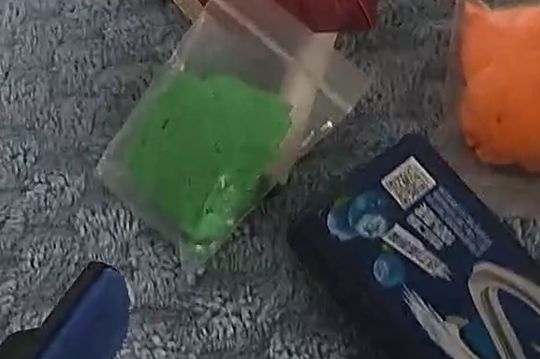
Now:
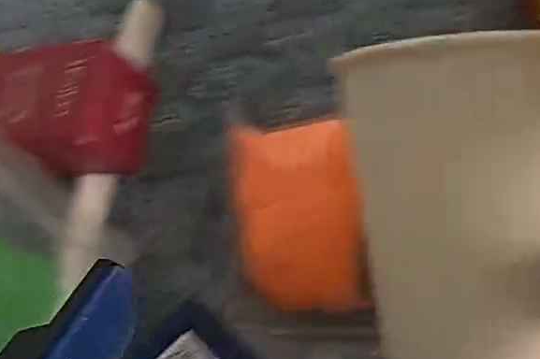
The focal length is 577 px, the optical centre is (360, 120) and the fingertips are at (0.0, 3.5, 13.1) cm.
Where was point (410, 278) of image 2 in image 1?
out of view
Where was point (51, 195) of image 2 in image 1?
[294, 37]
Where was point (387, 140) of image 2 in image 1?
out of view
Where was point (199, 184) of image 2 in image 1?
[415, 56]
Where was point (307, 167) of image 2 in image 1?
[522, 34]
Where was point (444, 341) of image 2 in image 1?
out of view
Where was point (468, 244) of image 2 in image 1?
out of view
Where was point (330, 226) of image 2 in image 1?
[537, 86]
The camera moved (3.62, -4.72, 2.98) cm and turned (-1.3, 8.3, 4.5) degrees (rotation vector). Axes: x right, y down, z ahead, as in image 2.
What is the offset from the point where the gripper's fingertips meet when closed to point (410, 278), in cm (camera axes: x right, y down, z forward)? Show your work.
In image 1: out of view, so can't triangulate
Depth by eye: about 11.5 cm
Right of the camera = (x - centre x) * depth / focal length = (410 - 360) * 11.5 / 577 = 1.0 cm
Down from the camera = (y - centre y) * depth / focal length = (278 - 120) * 11.5 / 577 = 3.1 cm
From the fingertips = (right, down, depth) - fingertips = (1.0, 3.1, 11.5) - (0.0, 3.5, 13.1) = (1.0, -0.4, -1.6) cm
Would the fingertips close on that exact spot? yes
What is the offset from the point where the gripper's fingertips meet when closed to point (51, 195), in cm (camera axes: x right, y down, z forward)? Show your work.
In image 1: (294, 37)
Lens distortion: large, but it mostly cancels out here
Without the rotation = (294, 37) rotated by (1.3, -8.3, -4.5) degrees = (200, 30)
Disparity in y = 30 - 195 = -165 px
Pixels from centre = 30 - 120 = -90 px
Depth = (focal length * move down - pixels from centre * move ahead) / disparity = (577 * (-4.72) - (-90) * 2.98) / (-165) = (-2723.44 - (-268.2)) / (-165) = -2455.24 / (-165) = 14.9 cm
Right of the camera: about -9.0 cm
Down from the camera: about 2.2 cm
From the fingertips = (right, down, depth) - fingertips = (-9.0, 2.2, 14.9) - (0.0, 3.5, 13.1) = (-9.0, -1.3, 1.8) cm
Would the fingertips close on that exact spot? no
